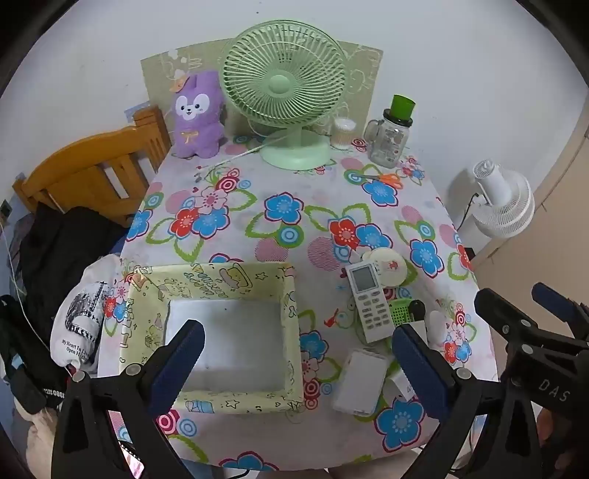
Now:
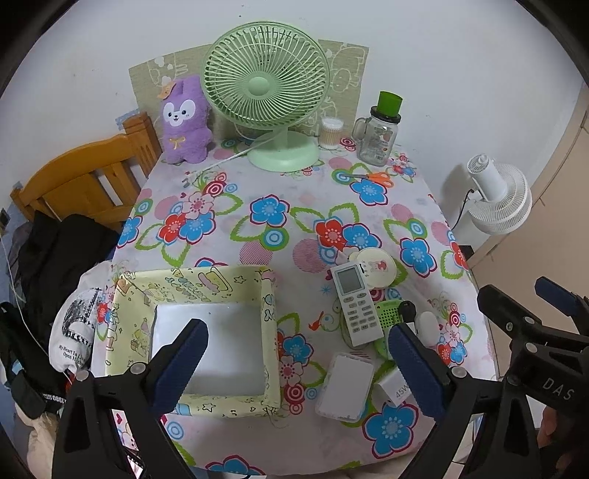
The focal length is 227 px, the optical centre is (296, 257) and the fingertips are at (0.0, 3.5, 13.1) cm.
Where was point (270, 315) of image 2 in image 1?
[295, 312]
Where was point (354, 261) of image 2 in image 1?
[367, 260]
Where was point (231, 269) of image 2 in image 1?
[253, 266]
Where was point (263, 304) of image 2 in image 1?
[287, 300]
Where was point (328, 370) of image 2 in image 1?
[344, 366]
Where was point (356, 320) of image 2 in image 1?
[370, 318]
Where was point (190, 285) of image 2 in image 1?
[209, 281]
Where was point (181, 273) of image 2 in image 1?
[201, 268]
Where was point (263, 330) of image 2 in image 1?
[287, 326]
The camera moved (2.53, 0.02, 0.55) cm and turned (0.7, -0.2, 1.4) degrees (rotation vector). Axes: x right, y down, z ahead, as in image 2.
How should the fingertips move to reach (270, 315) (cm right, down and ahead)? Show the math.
Match in image 1: (295, 312)
Lens distortion: small
Corrected for the turn = (295, 312) rotated by (-0.7, 0.2, -1.4) degrees = (297, 315)
Disparity in x = 297 - 270 = 27 px
Pixels from centre = 297 - 296 = 1 px
Depth = (focal length * move right - pixels from centre * move ahead) / disparity = (227 * 2.53 - 1 * 0.55) / 27 = (574.31 - 0.55) / 27 = 573.76 / 27 = 21.3 cm
Right of the camera: about -2.5 cm
Down from the camera: about 5.6 cm
From the fingertips = (right, down, depth) - fingertips = (-2.5, 5.6, 21.3) - (0.0, 3.5, 13.1) = (-2.5, 2.1, 8.2) cm
Between the fingers? no
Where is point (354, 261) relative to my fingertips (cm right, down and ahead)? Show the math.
Match in image 1: (367, 260)
Lens distortion: too large to triangulate
Depth by eye: about 32.9 cm
Right of the camera: about 8.6 cm
Down from the camera: about 0.6 cm
From the fingertips = (right, down, depth) - fingertips = (8.6, 0.6, 32.9) - (0.0, 3.5, 13.1) = (8.6, -2.9, 19.8) cm
Between the fingers? no
